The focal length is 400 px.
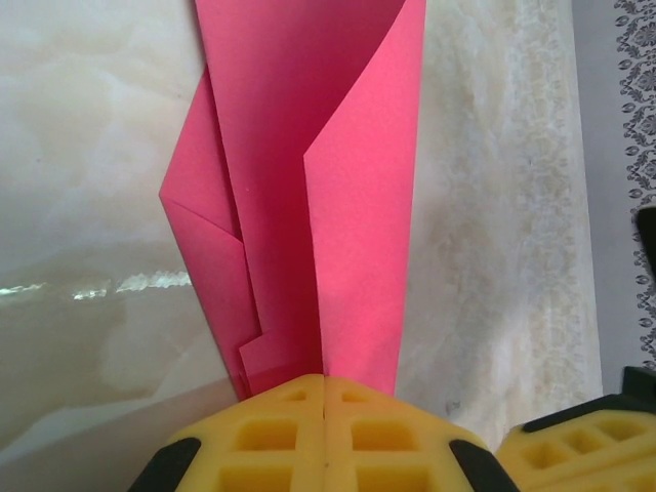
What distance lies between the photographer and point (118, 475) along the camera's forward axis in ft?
0.238

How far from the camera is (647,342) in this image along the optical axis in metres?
0.556

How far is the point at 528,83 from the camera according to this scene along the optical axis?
0.310 metres

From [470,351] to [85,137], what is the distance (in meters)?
0.182

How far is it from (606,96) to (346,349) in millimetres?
662

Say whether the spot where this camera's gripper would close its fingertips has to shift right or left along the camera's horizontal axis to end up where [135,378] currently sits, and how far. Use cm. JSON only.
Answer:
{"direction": "left", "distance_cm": 3.6}

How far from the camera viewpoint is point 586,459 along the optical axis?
89mm

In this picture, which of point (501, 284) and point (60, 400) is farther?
point (501, 284)

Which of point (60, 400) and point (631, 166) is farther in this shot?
point (631, 166)

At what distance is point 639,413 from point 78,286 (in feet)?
0.430

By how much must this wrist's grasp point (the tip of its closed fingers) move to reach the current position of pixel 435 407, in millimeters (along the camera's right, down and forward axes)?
(46, 30, 70)

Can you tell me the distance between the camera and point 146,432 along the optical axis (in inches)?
3.02

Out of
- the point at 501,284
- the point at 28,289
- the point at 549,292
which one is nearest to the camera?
the point at 28,289

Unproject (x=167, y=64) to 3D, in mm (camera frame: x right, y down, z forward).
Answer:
(-32, -39, 84)

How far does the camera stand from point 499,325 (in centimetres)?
22.8

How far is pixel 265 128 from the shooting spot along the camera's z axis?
0.089m

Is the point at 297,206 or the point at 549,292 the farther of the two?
the point at 549,292

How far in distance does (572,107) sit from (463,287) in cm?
39.5

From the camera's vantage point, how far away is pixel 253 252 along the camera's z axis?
90mm

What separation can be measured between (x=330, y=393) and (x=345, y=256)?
0.097 feet

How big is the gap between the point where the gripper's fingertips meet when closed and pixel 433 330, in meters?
0.085

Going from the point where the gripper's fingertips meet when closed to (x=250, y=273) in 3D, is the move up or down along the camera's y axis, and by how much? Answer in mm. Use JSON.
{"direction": "up", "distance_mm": 29}

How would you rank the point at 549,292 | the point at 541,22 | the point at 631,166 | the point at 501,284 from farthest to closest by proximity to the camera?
the point at 631,166, the point at 541,22, the point at 549,292, the point at 501,284

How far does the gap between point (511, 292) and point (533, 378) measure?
0.239 ft

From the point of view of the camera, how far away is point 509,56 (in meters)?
0.277

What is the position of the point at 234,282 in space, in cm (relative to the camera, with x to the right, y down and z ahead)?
(-1.9, 0.7, 9.0)

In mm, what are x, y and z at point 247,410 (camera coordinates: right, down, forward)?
(-13, 29, 73)
